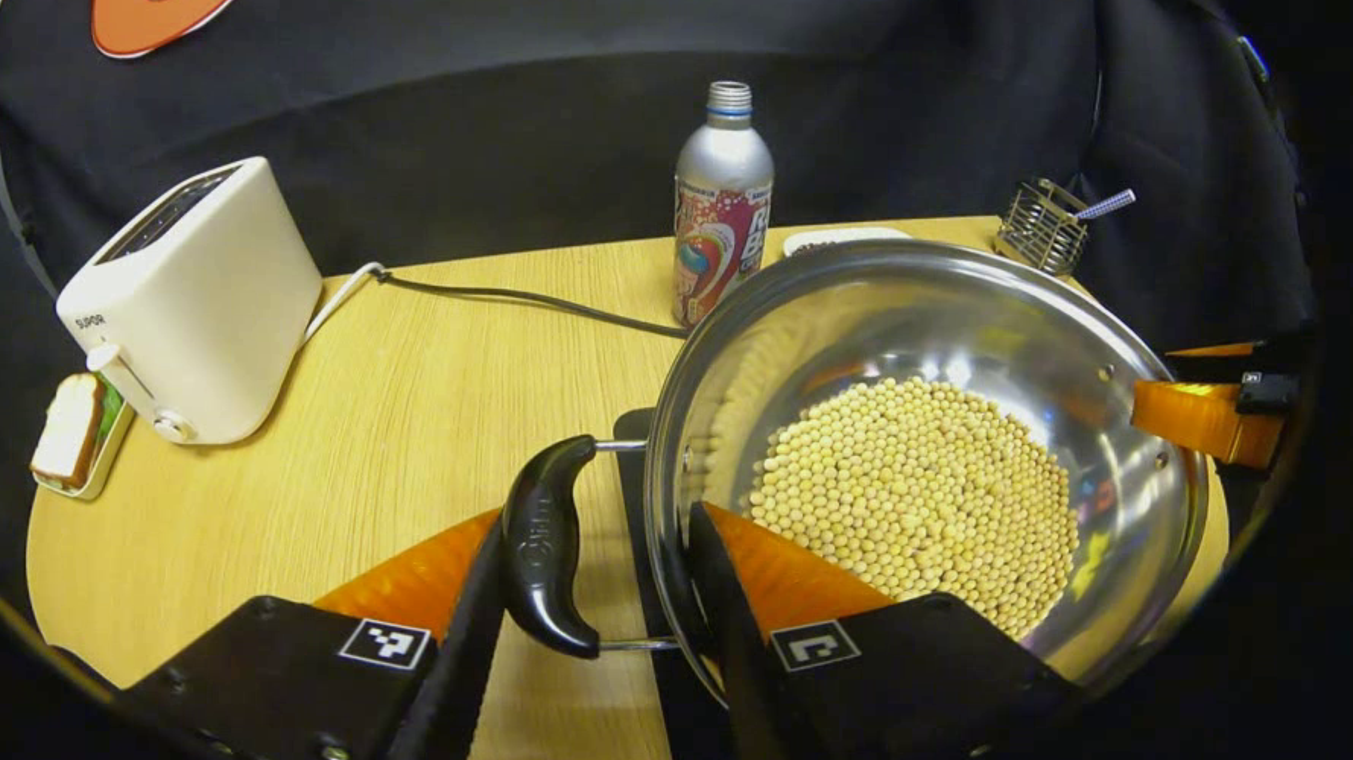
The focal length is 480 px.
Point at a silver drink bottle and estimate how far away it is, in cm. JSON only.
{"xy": [721, 204], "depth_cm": 28.9}
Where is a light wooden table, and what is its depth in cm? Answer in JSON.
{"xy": [377, 440], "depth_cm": 28.2}
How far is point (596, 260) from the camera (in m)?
0.440
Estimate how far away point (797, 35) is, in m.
0.452
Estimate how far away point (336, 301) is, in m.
0.396
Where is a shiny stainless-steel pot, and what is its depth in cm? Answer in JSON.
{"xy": [864, 318], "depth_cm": 21.0}
